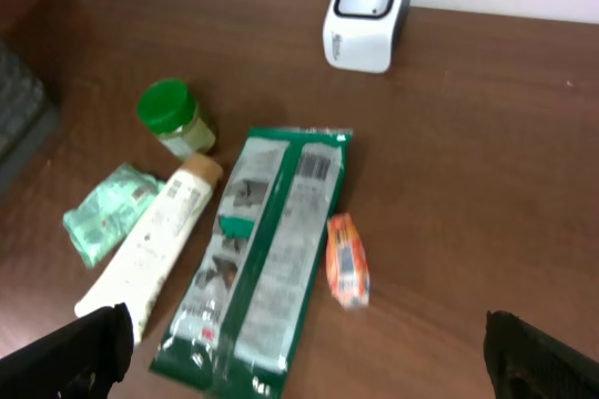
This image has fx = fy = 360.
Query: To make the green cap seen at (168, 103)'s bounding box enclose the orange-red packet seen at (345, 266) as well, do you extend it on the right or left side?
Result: Right
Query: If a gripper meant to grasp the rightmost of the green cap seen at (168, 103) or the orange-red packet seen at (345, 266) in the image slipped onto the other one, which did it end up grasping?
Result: The green cap
